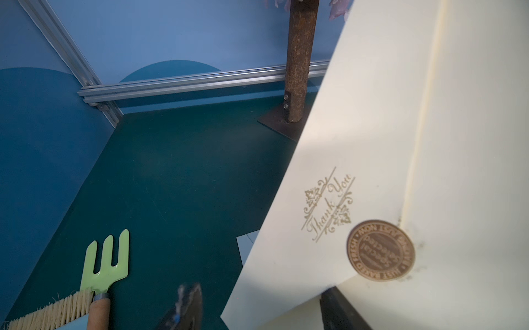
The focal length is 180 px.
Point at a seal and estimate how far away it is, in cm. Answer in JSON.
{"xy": [380, 251], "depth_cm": 7.2}
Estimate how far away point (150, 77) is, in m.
0.51
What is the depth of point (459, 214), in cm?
6.2
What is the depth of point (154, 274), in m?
0.29
